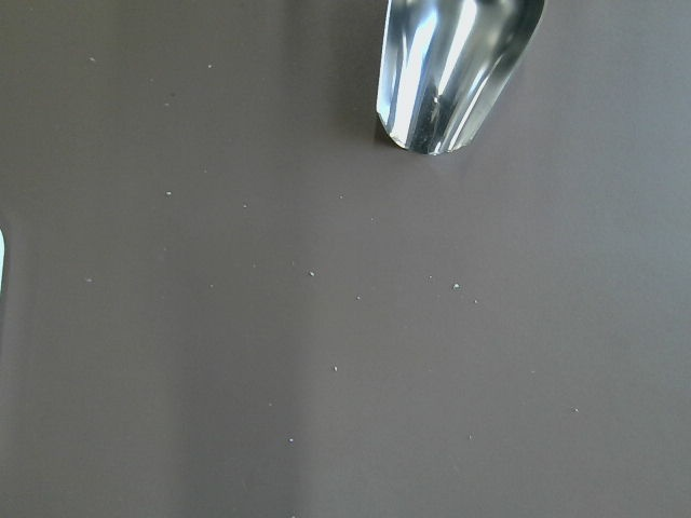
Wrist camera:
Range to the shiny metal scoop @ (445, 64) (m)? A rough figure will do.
0.33 m
